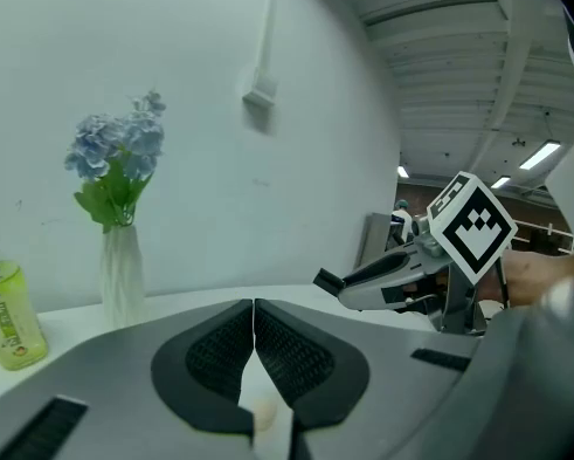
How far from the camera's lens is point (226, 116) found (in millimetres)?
381

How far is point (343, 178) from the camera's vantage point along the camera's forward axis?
0.882 meters

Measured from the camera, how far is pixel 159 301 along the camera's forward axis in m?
0.343

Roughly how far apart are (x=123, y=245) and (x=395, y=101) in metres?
2.404

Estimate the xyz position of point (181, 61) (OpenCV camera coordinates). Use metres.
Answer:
(-0.227, -0.393, 0.256)

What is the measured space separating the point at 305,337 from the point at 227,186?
431 millimetres

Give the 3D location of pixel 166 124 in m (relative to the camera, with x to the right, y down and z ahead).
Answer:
(-0.254, -0.229, 0.285)

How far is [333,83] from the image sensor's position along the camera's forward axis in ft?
2.237

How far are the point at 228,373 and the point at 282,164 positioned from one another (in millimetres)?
566

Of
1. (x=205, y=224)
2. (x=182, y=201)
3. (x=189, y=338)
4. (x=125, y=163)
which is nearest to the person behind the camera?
(x=189, y=338)

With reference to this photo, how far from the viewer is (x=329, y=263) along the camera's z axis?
97.3 cm

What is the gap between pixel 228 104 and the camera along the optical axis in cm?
37.6

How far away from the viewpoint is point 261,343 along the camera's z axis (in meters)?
0.100

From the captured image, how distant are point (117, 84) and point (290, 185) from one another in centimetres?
56.5

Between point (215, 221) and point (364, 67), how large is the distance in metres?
1.379

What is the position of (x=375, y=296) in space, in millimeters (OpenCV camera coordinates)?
(95, 71, 180)

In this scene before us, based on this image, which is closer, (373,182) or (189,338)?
(189,338)

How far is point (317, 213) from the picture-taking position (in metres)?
0.773

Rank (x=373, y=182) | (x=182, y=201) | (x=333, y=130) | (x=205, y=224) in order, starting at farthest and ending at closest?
(x=373, y=182) → (x=333, y=130) → (x=205, y=224) → (x=182, y=201)

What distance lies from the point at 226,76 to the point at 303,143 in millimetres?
352

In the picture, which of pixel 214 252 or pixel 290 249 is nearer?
pixel 214 252

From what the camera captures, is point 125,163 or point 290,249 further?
point 290,249

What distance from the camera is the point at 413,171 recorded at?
168.39 inches
